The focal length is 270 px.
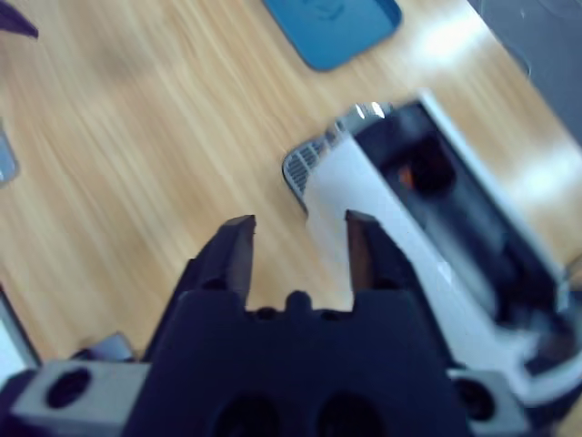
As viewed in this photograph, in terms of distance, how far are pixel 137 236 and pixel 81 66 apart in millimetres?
263

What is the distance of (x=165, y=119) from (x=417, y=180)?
358 mm

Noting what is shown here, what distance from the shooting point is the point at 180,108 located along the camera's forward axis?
376mm

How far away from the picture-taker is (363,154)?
0.504 ft

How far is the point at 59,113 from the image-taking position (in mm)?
368

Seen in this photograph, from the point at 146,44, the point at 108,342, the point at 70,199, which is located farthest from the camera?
the point at 146,44

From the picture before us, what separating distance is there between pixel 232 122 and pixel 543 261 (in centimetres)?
36.5

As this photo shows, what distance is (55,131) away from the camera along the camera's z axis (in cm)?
36.6

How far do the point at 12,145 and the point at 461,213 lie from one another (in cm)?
54.4

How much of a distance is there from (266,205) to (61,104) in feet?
1.059

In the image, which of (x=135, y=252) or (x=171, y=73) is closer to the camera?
(x=135, y=252)

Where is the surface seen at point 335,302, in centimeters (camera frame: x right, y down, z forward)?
(4.9, 9.5, 35.8)

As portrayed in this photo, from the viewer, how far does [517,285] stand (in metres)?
0.145

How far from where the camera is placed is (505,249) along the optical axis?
149 mm

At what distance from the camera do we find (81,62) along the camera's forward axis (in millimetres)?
377

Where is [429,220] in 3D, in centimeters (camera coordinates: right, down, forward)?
(7.3, -0.5, 15.1)

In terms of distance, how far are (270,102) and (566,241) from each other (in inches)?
18.42

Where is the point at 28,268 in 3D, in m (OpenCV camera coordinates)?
(-0.355, 0.049, 0.346)

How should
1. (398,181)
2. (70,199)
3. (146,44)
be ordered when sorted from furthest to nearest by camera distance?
1. (146,44)
2. (70,199)
3. (398,181)

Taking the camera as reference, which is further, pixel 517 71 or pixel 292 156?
pixel 517 71

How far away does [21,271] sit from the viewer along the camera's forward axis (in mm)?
346

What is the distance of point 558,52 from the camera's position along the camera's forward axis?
4.153 feet
